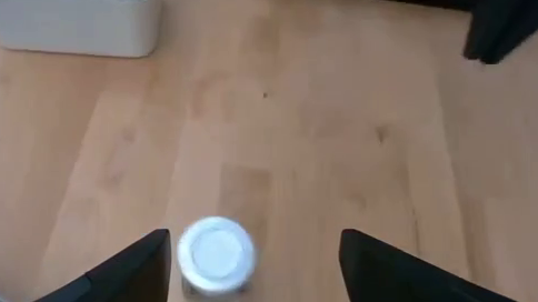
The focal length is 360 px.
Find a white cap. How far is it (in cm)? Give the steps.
Position in the image: (215, 247)
Endpoints: (207, 218), (225, 293)
Span in pixels = √((225 − 207)² + (293 − 218)²) = 77 px
True span ≈ 4.4 cm
Depth = focal length × true span / span in pixels = 360 × 4.4 / 77 = 20.6 cm
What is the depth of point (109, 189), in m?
0.33
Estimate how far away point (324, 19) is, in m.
0.45
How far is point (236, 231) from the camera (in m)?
0.21
